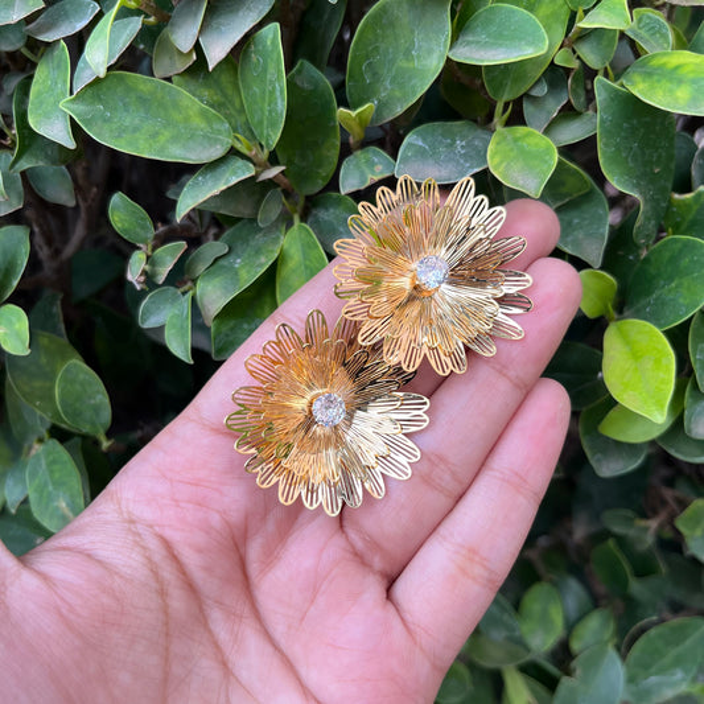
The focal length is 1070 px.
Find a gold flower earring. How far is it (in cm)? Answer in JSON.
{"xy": [326, 416], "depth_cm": 22.5}
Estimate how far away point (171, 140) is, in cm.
19.4
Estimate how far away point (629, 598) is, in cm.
25.8
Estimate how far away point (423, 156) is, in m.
0.20
